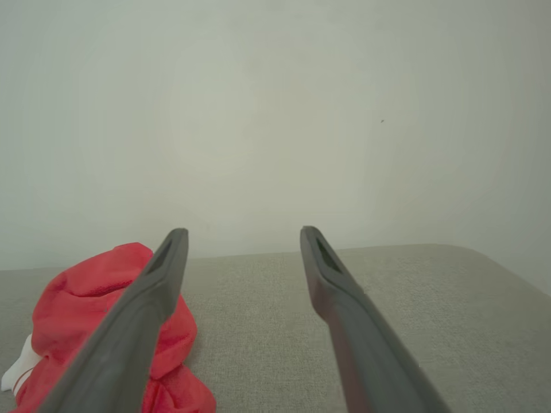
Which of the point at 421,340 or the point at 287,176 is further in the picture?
the point at 287,176

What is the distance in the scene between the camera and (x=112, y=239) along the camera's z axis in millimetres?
629

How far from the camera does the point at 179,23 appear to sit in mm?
529

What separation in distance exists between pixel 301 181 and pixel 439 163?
0.934 feet

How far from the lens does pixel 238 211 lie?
2.045 ft

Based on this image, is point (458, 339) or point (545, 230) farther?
point (545, 230)

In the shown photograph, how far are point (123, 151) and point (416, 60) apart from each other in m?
0.60

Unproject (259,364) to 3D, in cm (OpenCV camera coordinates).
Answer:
(-1.5, 14.9, 25.5)

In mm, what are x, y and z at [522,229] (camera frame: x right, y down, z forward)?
(550, 51, 649)

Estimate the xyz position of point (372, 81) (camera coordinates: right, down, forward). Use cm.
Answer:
(18.4, -23.7, 56.8)

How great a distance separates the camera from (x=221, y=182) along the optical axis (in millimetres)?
606

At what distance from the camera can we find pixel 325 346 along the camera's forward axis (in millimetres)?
274

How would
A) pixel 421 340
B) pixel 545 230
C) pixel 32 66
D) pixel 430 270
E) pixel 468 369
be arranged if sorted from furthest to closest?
pixel 545 230
pixel 32 66
pixel 430 270
pixel 421 340
pixel 468 369

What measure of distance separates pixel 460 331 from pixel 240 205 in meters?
0.45

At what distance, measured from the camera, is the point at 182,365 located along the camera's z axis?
0.23 m

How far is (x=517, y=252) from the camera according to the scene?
2.173 feet

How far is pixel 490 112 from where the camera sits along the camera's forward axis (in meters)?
0.59

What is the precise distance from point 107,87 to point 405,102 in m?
0.59

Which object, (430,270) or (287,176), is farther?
(287,176)

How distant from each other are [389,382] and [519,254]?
0.81 metres

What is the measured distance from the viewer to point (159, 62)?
1.786ft

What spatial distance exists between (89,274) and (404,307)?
0.34 meters

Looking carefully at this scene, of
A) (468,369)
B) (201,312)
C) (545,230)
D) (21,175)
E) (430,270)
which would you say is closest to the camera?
(468,369)
